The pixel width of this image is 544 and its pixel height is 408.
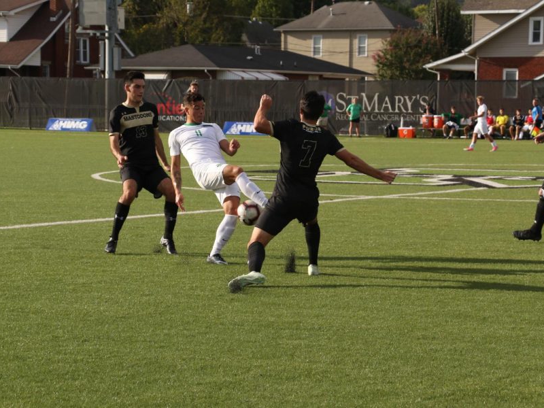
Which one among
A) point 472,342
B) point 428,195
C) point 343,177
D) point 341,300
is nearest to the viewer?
point 472,342

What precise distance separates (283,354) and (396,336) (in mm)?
952

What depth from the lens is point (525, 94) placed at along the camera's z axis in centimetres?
4338

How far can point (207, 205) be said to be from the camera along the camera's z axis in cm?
1558

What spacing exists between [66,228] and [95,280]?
372 centimetres

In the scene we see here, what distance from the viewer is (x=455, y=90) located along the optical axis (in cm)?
4407

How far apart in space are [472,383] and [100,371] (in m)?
2.21

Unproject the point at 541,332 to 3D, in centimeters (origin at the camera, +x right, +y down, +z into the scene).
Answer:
(193, 92, 693)

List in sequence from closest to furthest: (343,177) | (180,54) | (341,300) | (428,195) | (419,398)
(419,398) → (341,300) → (428,195) → (343,177) → (180,54)

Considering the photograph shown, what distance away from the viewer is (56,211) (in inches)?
560

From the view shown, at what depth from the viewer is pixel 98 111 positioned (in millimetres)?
47494

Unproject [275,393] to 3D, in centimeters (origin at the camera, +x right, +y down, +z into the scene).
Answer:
(2, 107, 546)

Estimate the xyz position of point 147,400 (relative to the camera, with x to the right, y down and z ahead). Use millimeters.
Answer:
(-684, 1079, 5316)

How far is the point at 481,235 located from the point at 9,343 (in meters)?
7.21

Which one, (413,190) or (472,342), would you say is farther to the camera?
(413,190)

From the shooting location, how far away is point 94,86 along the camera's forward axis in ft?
156

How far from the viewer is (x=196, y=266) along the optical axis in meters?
9.80

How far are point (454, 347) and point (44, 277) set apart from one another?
4.13 metres

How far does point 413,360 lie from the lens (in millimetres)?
6126

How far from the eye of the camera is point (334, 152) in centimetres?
880

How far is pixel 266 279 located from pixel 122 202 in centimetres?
270
